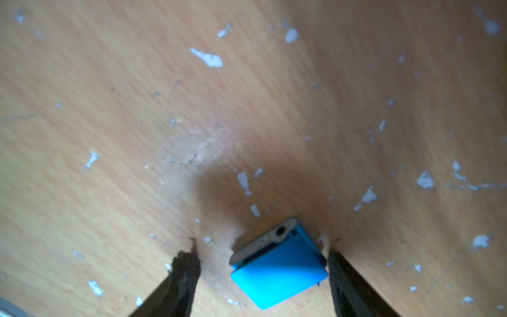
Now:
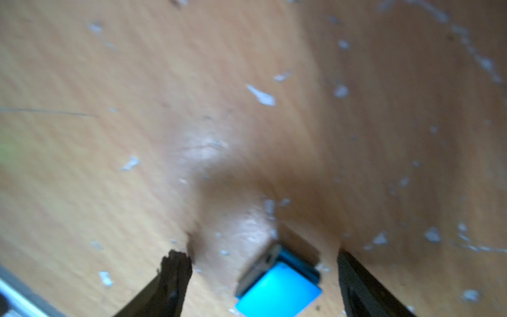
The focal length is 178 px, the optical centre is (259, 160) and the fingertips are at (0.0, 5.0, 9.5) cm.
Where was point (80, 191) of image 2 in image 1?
[47, 199]
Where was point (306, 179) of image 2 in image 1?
[275, 143]
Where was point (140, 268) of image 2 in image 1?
[127, 271]
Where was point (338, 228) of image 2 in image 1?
[322, 192]
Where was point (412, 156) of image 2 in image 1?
[384, 95]
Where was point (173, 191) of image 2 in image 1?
[140, 182]
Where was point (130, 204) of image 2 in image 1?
[101, 205]
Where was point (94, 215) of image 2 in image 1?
[68, 223]
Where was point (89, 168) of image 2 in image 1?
[50, 173]
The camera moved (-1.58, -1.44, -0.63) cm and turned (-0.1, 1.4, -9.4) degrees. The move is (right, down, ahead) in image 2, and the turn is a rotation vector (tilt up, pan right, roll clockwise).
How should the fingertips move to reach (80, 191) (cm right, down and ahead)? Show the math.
Same point in image 1: (47, 199)
Lens distortion: small
Corrected for the turn = (47, 199) rotated by (0.1, -1.4, 9.4) degrees = (33, 163)
Disparity in x = 33 - 80 = -47 px
Pixels from centre = 33 - 259 = -226 px
Depth = (focal length × move right - pixels from centre × move ahead) / disparity = (178 × (-1.58) - (-226) × (-0.63)) / (-47) = (-281.24 - 142.38) / (-47) = -423.62 / (-47) = 9.0 cm
Right of the camera ≈ -9.1 cm
Down from the camera ≈ 1.4 cm
Offset = (right, down, depth) - fingertips = (-9.1, 1.4, 9.0) - (0.0, 5.0, 9.5) = (-9.1, -3.6, -0.5) cm
Is that point where the fingertips would close? no
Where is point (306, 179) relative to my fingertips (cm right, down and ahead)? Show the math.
Same point in image 1: (275, 143)
Lens distortion: small, but non-square pixels can throw off triangulation
Depth by eye ≈ 8.3 cm
Right of the camera = (x - centre x) × depth / focal length = (306 - 259) × 8.3 / 178 = 2.2 cm
Down from the camera = (y - centre y) × depth / focal length = (179 - 160) × 8.3 / 178 = 0.9 cm
Offset = (right, down, depth) - fingertips = (2.2, 0.9, 8.3) - (0.0, 5.0, 9.5) = (2.2, -4.1, -1.2) cm
Is that point where the fingertips would close? no
